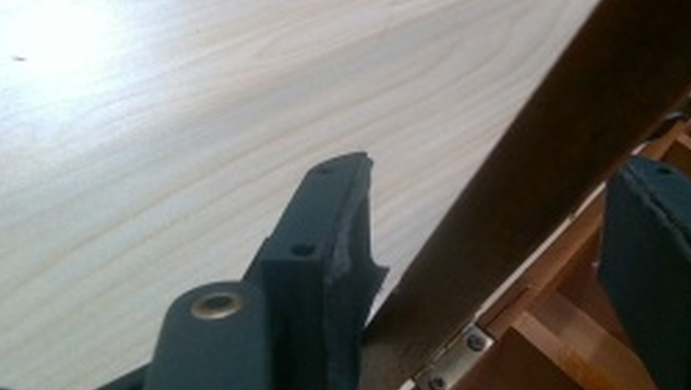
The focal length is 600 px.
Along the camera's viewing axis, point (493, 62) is 13 in out.
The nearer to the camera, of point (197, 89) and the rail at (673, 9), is the rail at (673, 9).
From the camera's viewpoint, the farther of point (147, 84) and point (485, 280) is point (147, 84).
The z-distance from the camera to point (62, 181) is 9 in.
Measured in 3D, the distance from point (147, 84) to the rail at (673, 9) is 10 in.
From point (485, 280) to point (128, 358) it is 6 in.
